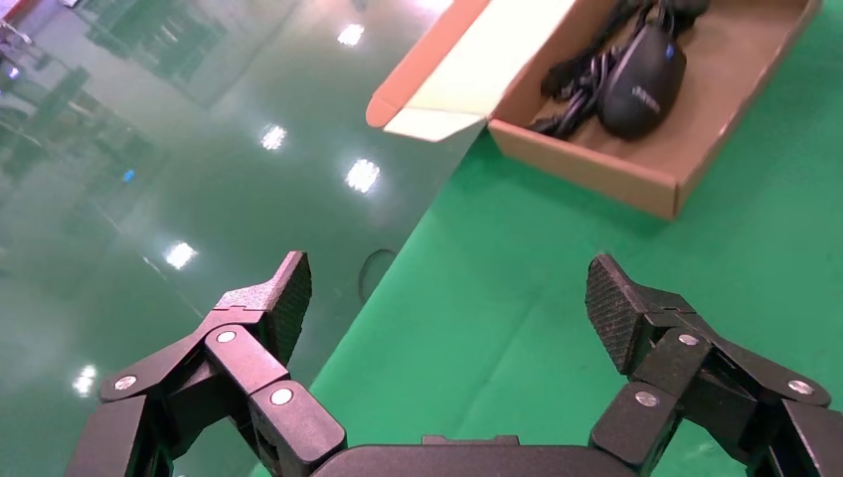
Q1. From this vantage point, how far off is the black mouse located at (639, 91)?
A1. About 0.38 meters

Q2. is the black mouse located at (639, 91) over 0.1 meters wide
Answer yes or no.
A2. No

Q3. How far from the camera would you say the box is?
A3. About 0.51 meters

